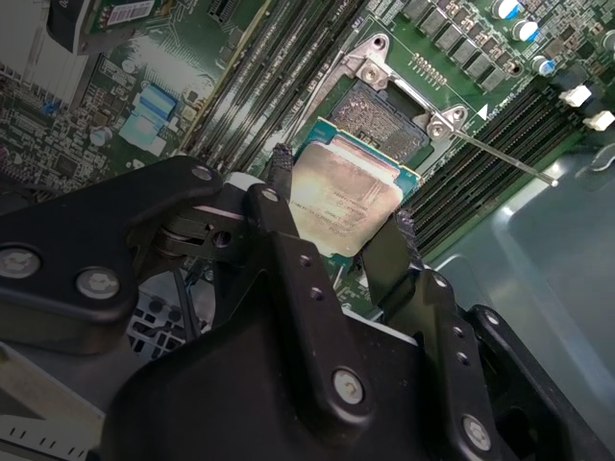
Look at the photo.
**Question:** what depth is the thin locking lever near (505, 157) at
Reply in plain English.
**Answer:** Along the camera's viewing axis, the thin locking lever near (505, 157) is 0.202 m out.

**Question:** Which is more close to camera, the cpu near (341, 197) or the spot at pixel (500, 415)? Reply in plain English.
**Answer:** The nearer to the camera, of the cpu near (341, 197) and the spot at pixel (500, 415), is the spot at pixel (500, 415).

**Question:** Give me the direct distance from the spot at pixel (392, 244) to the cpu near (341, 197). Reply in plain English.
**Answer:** The actual distance between the spot at pixel (392, 244) and the cpu near (341, 197) is close to 0.026 m.

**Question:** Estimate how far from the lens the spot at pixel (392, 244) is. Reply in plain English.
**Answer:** The picture puts the spot at pixel (392, 244) at a depth of 0.141 m.

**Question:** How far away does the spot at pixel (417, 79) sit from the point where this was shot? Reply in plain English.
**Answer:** The camera sees the spot at pixel (417, 79) at a depth of 0.189 m.

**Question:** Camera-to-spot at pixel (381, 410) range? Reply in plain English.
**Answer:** In camera coordinates, the spot at pixel (381, 410) has a depth of 0.069 m.

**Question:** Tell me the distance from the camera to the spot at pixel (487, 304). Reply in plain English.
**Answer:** In camera coordinates, the spot at pixel (487, 304) has a depth of 0.201 m.

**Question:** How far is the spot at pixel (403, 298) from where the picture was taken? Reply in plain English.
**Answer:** The spot at pixel (403, 298) appears at a camera distance of 0.123 m.

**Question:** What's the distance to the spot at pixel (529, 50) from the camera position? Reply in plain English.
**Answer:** From the viewpoint of this photo, the spot at pixel (529, 50) is 0.179 m away.

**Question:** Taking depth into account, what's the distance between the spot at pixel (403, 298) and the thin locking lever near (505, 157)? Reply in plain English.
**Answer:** The spot at pixel (403, 298) and the thin locking lever near (505, 157) sit about 0.124 m from each other.

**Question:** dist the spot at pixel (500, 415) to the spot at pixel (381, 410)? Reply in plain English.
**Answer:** A string stretched from the spot at pixel (500, 415) to the spot at pixel (381, 410) would measure 0.046 m.

